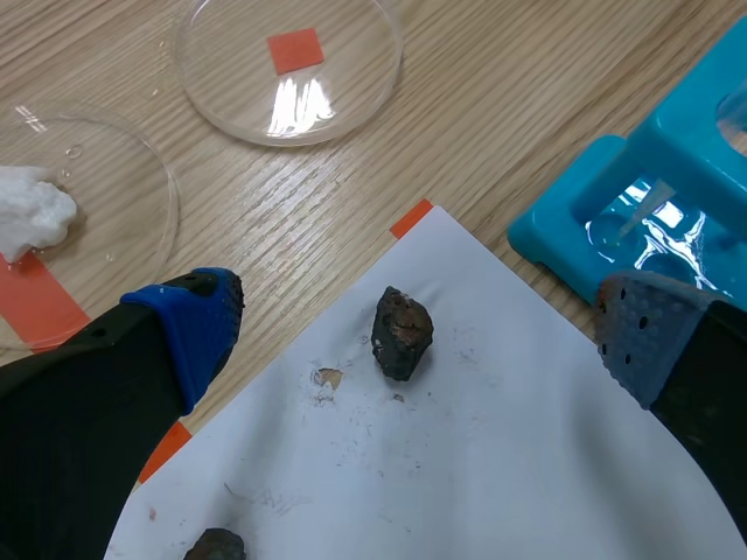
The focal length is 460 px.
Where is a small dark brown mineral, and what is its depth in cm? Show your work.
Position in the image: (403, 326)
Edges: (380, 364), (417, 302)
Apparent span = sqrt((417 - 380)**2 + (364 - 302)**2) = 72 px
Physical span ~ 2.3 cm
Distance = focal length * physical span / apparent span = 460 * 2.3 / 72 = 14.7 cm
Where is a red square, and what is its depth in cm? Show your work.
Position in the image: (297, 49)
Edges: (273, 56), (319, 43)
Apparent span = sqrt((319 - 273)**2 + (56 - 43)**2) = 48 px
Physical span ~ 2.0 cm
Distance = focal length * physical span / apparent span = 460 * 2.0 / 48 = 19.2 cm
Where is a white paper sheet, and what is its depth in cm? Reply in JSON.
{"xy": [515, 454], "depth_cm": 14.7}
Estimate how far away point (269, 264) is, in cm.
16.3
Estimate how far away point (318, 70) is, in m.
0.19
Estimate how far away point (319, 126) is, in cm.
18.1
